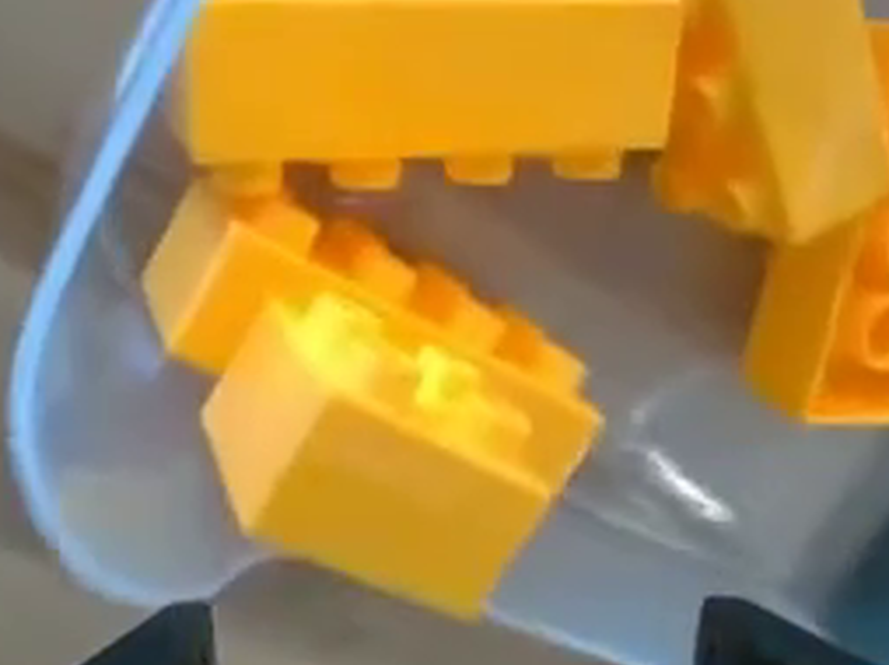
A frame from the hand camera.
If the left and right halves of the photo were swapped, would the orange block @ (250, 257) end up in the left half?
=> No.
If I poke the orange block @ (250, 257) on its right side, will it slide toward the centre of the photo?
=> No.
